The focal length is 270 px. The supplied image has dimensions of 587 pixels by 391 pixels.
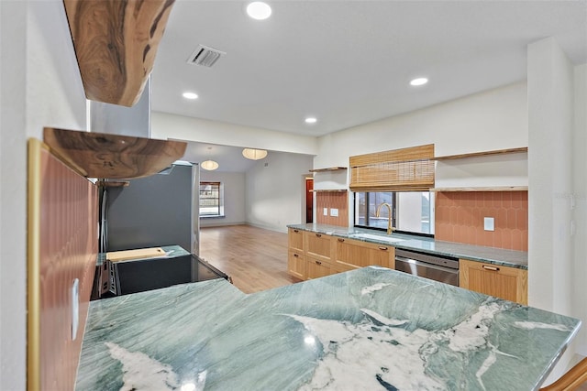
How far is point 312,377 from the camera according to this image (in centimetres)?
72

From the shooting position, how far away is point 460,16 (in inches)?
62.3

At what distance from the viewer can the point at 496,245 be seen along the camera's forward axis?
2676 millimetres

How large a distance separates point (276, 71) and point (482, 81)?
1914mm

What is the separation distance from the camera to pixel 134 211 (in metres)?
2.73

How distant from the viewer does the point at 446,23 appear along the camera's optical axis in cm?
165

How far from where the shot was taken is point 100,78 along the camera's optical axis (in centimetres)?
71

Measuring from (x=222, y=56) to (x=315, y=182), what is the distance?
3177mm

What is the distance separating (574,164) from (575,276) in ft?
3.07

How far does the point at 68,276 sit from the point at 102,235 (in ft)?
7.75

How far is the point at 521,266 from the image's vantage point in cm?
203

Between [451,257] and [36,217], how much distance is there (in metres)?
2.80

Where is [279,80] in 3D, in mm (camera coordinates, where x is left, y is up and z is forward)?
(131, 1064, 2482)

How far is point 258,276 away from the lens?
15.0ft

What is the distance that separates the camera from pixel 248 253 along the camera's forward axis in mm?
6312

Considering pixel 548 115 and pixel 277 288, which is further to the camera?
pixel 548 115

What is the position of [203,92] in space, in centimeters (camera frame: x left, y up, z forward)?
(92, 105, 274)

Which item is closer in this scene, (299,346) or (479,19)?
(299,346)

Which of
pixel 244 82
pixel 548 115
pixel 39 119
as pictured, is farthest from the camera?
pixel 244 82

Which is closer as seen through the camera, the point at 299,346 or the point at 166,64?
the point at 299,346

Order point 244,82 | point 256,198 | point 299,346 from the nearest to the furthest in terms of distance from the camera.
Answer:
point 299,346
point 244,82
point 256,198

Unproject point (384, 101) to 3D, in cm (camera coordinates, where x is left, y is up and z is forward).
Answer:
(-103, 107, 304)

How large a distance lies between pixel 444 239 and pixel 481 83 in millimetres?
1655
